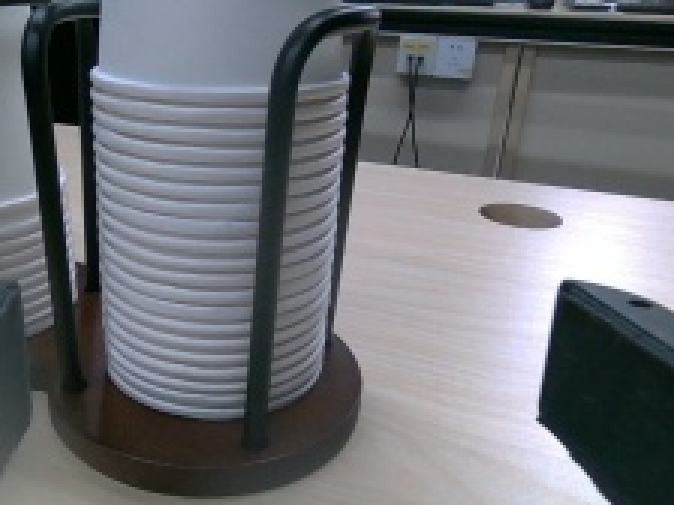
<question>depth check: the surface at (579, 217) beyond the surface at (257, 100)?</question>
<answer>Yes</answer>
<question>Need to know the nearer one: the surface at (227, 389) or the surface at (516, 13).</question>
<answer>I'd say the surface at (227, 389).</answer>
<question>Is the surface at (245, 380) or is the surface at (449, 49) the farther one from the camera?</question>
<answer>It's the surface at (449, 49).</answer>
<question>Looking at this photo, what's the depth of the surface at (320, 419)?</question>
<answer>The surface at (320, 419) sits about 20.0 cm away.</answer>
